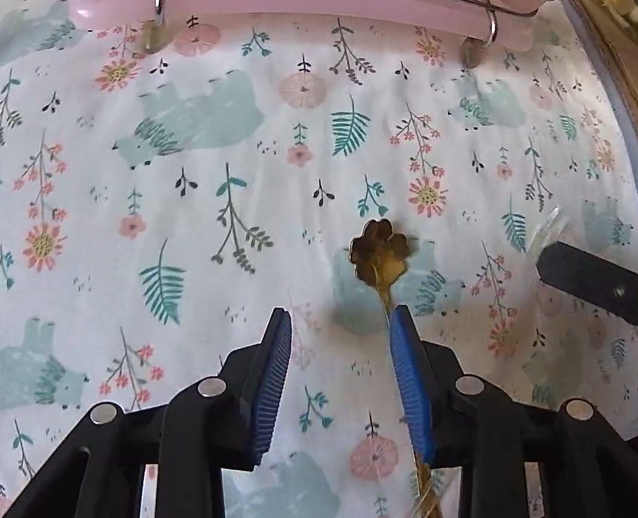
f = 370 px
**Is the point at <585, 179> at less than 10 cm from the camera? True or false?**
False.

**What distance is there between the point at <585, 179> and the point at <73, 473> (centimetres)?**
~30 cm.

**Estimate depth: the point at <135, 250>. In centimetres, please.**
~14 cm.

